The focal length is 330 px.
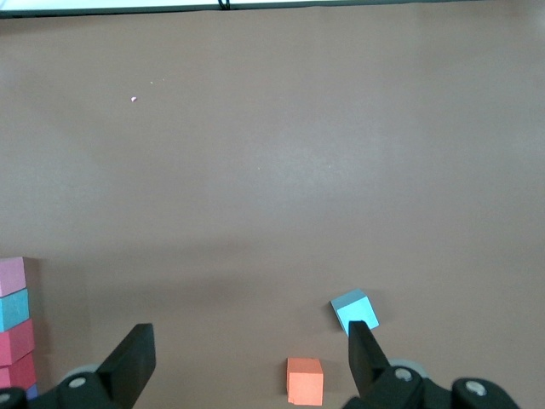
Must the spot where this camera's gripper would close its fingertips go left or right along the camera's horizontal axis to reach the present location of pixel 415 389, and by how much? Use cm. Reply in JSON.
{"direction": "right", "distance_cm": 5.3}

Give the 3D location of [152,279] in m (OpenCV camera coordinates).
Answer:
(-0.237, 0.143, 0.635)

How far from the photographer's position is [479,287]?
0.657 metres

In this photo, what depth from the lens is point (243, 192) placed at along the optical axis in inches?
25.01

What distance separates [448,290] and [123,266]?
0.640 meters

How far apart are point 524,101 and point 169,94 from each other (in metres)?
0.697

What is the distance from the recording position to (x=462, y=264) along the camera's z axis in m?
0.654

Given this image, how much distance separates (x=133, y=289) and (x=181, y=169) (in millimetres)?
249

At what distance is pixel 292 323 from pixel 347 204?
258 mm

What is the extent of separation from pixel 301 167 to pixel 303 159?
0.61 inches

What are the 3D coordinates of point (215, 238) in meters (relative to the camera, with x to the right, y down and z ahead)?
(-0.115, 0.062, 0.636)

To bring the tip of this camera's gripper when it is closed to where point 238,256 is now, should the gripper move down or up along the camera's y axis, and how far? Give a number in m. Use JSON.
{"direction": "down", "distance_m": 0.039}

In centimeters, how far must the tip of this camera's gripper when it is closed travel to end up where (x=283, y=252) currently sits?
47.9

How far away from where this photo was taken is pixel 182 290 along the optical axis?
2.090 ft

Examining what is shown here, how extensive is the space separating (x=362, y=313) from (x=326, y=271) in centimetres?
10.3

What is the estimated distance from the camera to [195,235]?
635 mm

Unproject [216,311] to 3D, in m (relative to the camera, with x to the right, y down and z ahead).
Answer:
(-0.112, 0.205, 0.640)

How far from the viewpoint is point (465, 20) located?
25.16 inches

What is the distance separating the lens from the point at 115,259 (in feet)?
2.070

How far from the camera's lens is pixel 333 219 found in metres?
0.642

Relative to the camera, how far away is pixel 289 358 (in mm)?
648

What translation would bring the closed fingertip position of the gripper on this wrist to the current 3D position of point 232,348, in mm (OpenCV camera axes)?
(-71, 219, 480)
